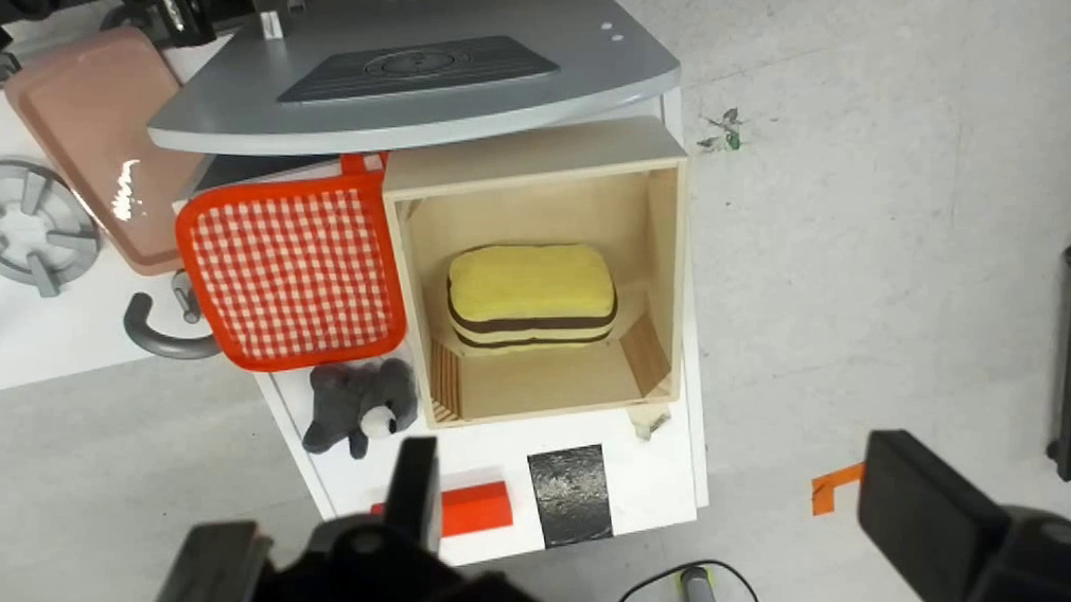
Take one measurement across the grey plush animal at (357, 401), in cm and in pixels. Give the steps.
Actual size: about 5.1 cm
Edge pixels: (354, 367), (364, 457)
Apparent size = sqrt((364 - 354)^2 + (457 - 367)^2) = 91 px
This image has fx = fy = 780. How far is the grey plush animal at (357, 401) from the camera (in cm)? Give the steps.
Distance from the camera = focal length * actual size / apparent size = 780 * 5.1 / 91 = 43.7 cm
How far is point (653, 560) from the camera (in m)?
1.78
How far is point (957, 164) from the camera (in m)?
1.27
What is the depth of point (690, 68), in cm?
115.5
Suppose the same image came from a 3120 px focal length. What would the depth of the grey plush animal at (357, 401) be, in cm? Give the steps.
Distance from the camera = focal length * actual size / apparent size = 3120 * 5.1 / 91 = 174.9 cm
